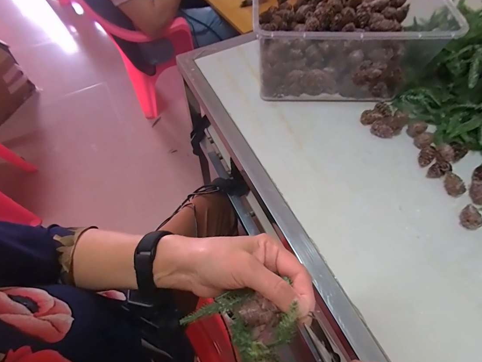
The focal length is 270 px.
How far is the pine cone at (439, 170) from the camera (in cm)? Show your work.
Edges: (426, 177), (450, 163)
Physical size ≈ 4.2 cm
Apparent size = √((450 - 426)² + (177 - 163)²) = 28 px
Depth = focal length · physical size / apparent size = 270 · 4.2 / 28 = 40.5 cm
